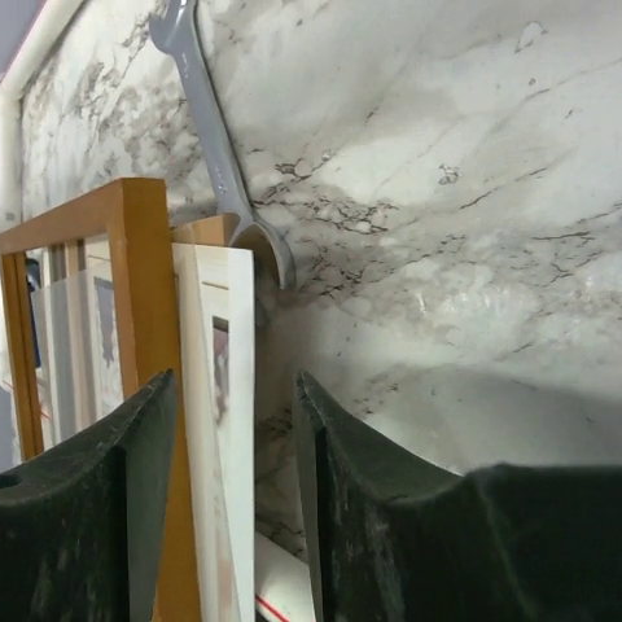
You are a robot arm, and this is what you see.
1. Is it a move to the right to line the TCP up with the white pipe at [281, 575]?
Yes.
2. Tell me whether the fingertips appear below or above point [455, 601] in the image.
Above.
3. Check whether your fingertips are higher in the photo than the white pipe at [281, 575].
Yes.
